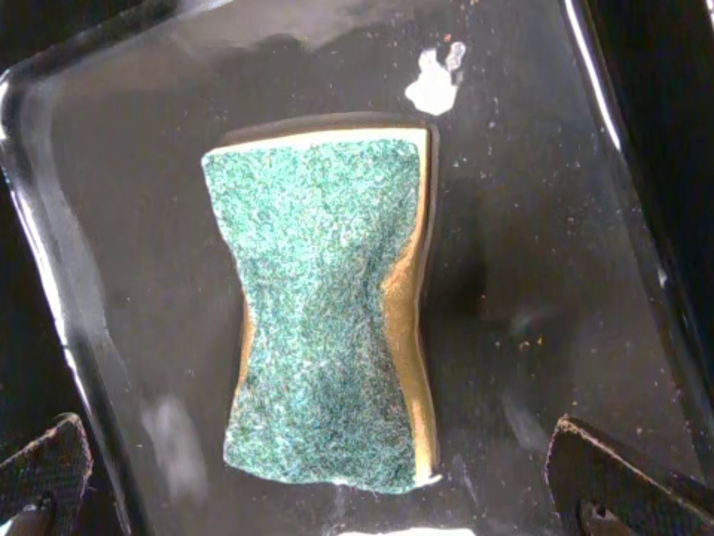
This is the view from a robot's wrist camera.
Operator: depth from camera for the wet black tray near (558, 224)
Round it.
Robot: 5 inches.
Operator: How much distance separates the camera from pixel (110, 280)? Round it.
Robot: 6 inches.
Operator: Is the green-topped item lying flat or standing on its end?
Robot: It is lying flat.
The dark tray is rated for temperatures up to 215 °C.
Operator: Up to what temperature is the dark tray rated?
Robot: 215 °C
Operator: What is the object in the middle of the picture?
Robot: A sponge
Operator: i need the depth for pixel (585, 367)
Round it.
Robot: 5 inches.
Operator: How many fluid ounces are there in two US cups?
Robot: There are 16 US fluid ounces in two US cups.
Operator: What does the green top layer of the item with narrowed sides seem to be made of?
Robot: It seems to be made of rough, scratchy fibres.
